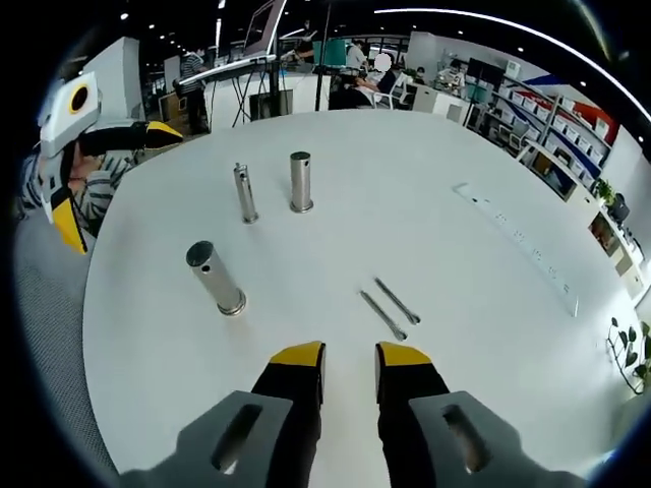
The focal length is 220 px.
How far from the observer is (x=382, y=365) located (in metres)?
0.08

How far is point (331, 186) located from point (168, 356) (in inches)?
10.14

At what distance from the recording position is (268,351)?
135 millimetres

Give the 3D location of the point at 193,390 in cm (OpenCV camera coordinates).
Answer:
(-10.5, 10.3, 10.4)

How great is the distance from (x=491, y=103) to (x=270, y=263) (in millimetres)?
5608

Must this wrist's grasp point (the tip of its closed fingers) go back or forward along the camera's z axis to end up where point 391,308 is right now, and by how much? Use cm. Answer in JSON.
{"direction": "forward", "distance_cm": 4.1}

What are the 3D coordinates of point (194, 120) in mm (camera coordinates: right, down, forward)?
(-2309, -2063, 2423)

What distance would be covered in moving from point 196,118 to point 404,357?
3.90 metres

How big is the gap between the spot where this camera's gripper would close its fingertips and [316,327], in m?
0.03

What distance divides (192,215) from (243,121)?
1.96 meters

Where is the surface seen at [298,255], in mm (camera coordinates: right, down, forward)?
(-36, 6, 193)

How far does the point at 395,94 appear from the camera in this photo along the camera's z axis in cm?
269.7

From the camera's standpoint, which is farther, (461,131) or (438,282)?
(461,131)

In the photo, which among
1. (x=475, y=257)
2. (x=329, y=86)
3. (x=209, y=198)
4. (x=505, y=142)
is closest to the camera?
(x=475, y=257)

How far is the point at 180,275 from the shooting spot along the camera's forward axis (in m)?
0.16

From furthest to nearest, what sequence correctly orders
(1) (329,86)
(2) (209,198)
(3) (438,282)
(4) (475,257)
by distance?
(1) (329,86) → (2) (209,198) → (4) (475,257) → (3) (438,282)

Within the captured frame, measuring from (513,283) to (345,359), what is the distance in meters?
0.21

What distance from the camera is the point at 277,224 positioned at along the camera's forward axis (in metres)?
0.22

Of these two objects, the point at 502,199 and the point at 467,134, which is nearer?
the point at 502,199

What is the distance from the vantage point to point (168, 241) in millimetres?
187

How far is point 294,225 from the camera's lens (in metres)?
0.22

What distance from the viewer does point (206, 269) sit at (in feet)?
0.35

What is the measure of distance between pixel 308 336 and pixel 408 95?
3.81 m

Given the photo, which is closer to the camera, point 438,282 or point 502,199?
point 438,282

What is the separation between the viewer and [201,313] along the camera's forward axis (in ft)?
0.47

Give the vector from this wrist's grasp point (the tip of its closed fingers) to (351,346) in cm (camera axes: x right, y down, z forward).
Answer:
(0.5, 0.8, 1.9)

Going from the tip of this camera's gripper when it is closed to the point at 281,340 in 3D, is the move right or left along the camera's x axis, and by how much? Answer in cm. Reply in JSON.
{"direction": "left", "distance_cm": 4.5}
